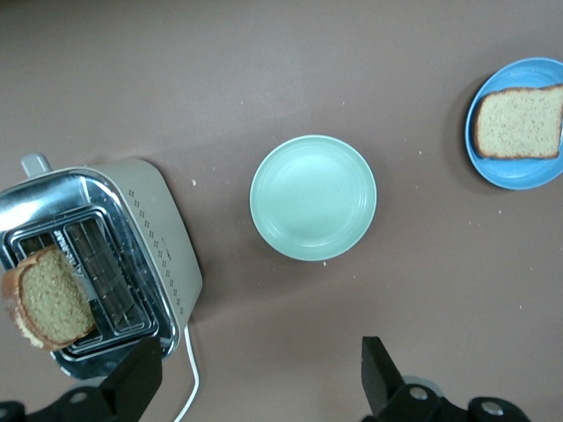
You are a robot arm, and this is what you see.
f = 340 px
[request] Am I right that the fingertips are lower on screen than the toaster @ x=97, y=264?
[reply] yes
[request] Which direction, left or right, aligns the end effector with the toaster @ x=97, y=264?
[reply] left
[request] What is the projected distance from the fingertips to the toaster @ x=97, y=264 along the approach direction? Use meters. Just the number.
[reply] 0.226
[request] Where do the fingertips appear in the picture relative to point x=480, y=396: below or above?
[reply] above
